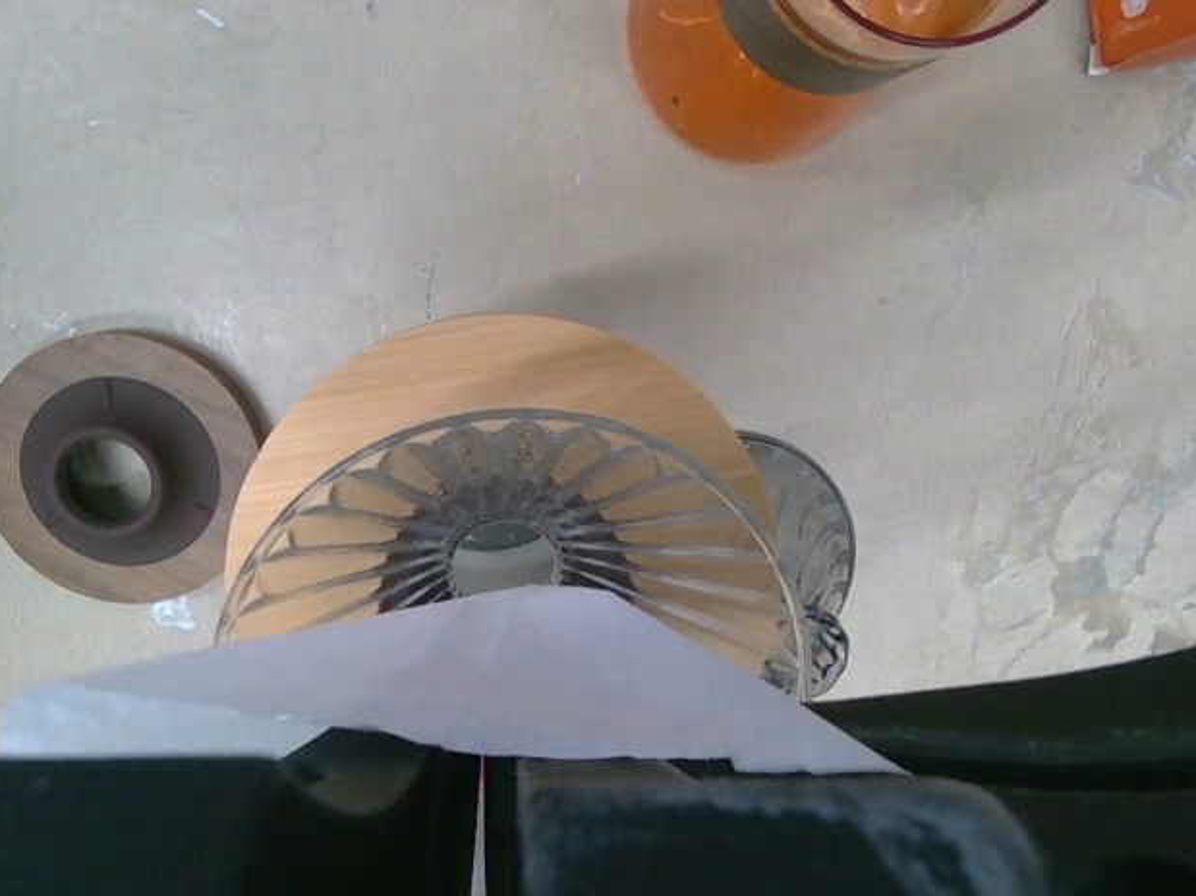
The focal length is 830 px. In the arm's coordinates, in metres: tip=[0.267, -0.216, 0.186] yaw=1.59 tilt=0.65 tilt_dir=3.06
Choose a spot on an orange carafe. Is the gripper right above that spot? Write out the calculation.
Orange carafe: pixel (752, 120)
Where the gripper would land: (489, 451)
Offset right in the picture: about 0.083 m
Offset up in the picture: about 0.112 m
Picture right, in the arm's axes = (cos(yaw), sin(yaw)) = (cos(1.59), sin(1.59)) = (-0.019, 1.000)
Picture up, in the arm's axes = (-sin(yaw), cos(yaw)) = (-1.000, -0.019)
Move = offset right * picture right + offset up * picture up = 0.083 * (-0.019, 1.000) + 0.112 * (-1.000, -0.019) = (-0.114, 0.081) m
Goal = tip + move = (0.267, -0.216) + (-0.114, 0.081) = (0.153, -0.135) m
Distance to move = sqrt((-0.114)^2 + 0.081^2) = 0.140 m
Lined up (within 0.02 m)? 0.140 >= 0.02, so no
